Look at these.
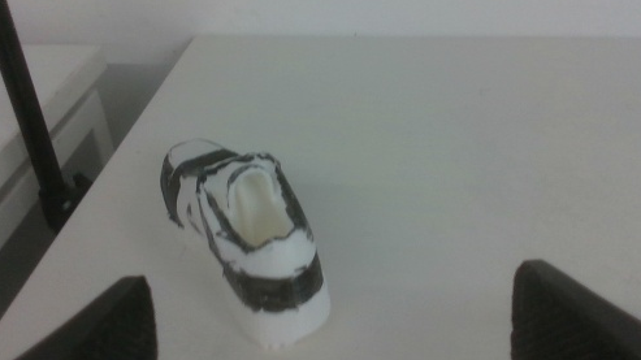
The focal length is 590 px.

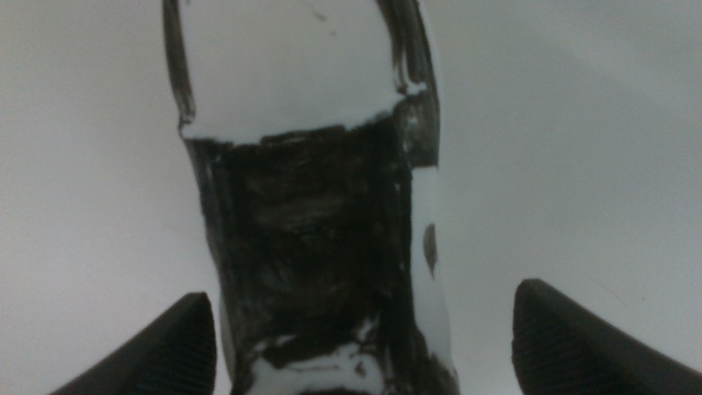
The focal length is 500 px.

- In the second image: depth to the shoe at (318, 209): 8.2 cm.
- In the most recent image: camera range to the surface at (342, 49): 8.1 cm.
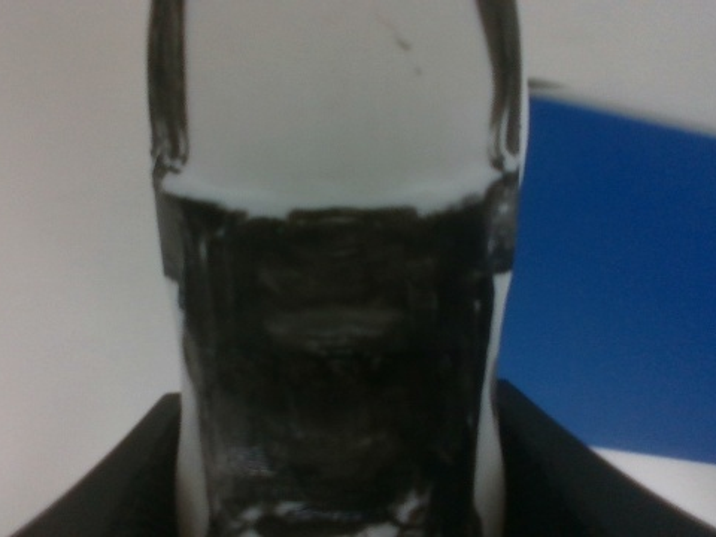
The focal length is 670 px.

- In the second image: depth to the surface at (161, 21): 12.0 cm.
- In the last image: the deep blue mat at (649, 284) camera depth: 20.4 cm.
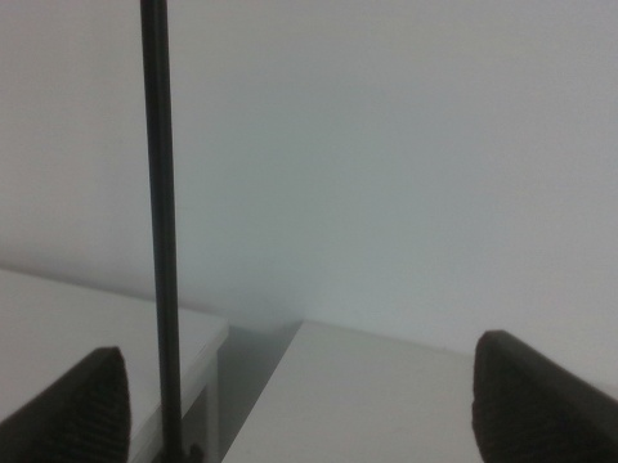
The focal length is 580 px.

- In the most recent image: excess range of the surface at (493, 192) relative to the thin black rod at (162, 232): 15.5 cm.
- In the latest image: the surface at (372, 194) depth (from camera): 62.8 cm.
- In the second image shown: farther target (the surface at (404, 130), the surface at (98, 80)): The surface at (98, 80).
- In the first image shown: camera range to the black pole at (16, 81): 42.7 cm.
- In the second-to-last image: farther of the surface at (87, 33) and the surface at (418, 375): The surface at (87, 33).
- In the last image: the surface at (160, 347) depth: 50.3 cm.
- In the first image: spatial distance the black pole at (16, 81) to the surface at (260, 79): 20.9 cm.
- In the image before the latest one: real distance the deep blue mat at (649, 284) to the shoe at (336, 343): 15.6 cm.
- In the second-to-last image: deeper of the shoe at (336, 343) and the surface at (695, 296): The surface at (695, 296).
